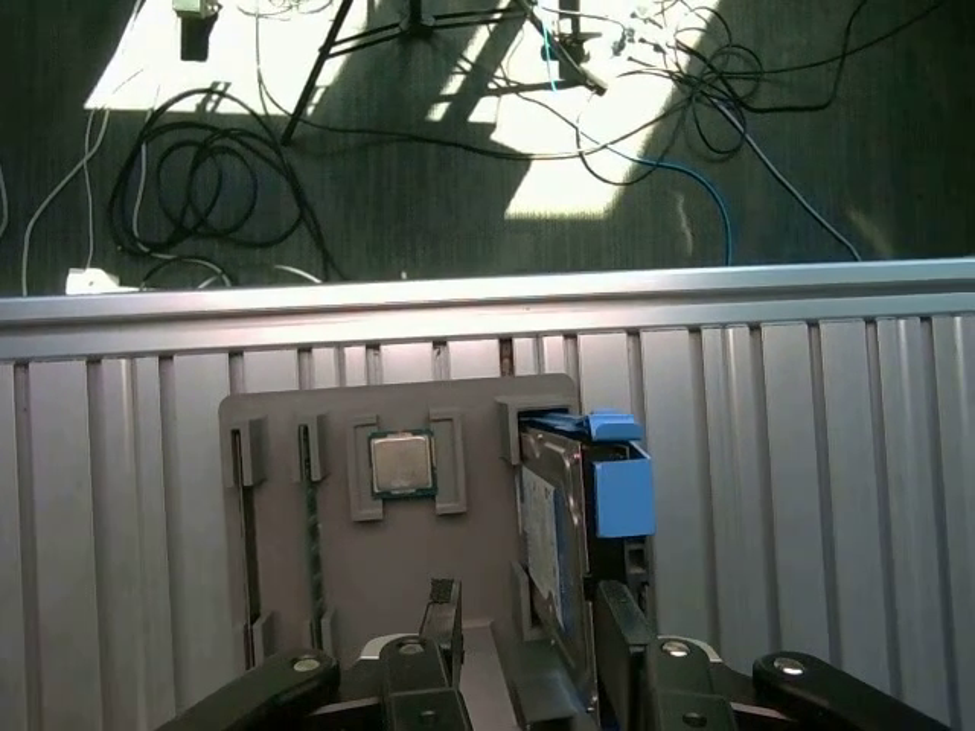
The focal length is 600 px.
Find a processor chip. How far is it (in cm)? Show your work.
Location: (404, 472)
Opposite edges: (401, 433), (404, 495)
Size in pixels = sqrt((404 - 401)^2 + (495 - 433)^2) = 62 px
Real size: about 3.5 cm
Distance from the camera = focal length * real size / size in pixels = 600 * 3.5 / 62 = 33.9 cm
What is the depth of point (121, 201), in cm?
116.4
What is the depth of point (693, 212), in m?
1.25
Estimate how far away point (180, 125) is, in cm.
117.6
